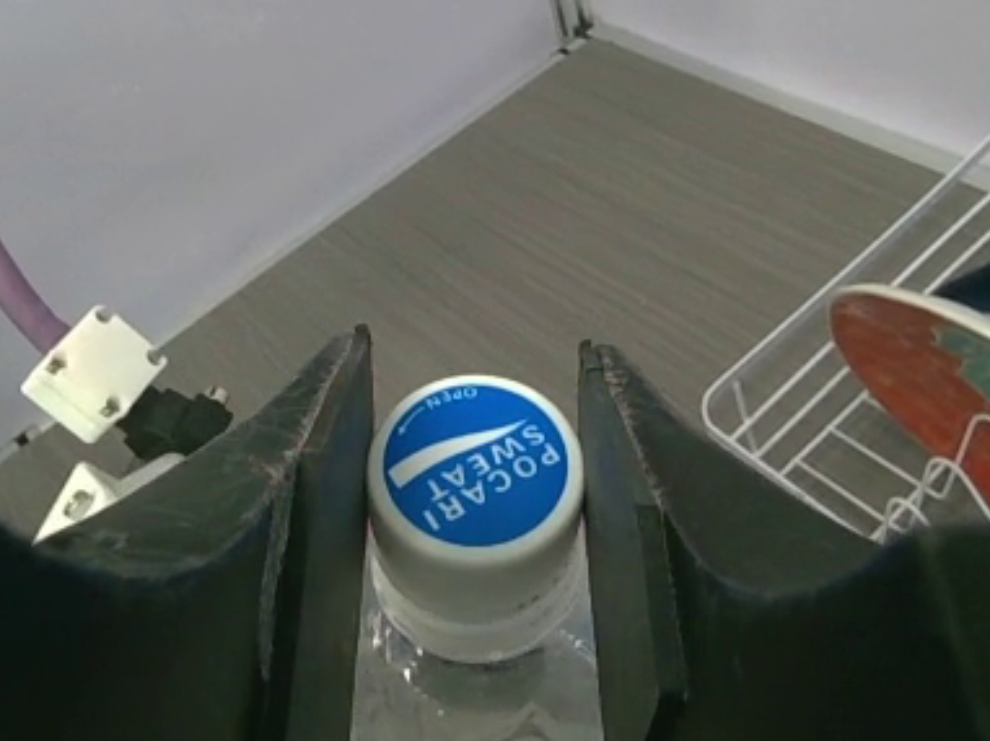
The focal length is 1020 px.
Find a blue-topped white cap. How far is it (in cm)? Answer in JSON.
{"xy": [475, 459], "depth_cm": 13.1}
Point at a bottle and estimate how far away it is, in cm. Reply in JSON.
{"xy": [475, 724], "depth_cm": 16.7}
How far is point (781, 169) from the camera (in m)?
0.792
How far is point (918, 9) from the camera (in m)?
0.720
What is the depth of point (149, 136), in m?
0.817
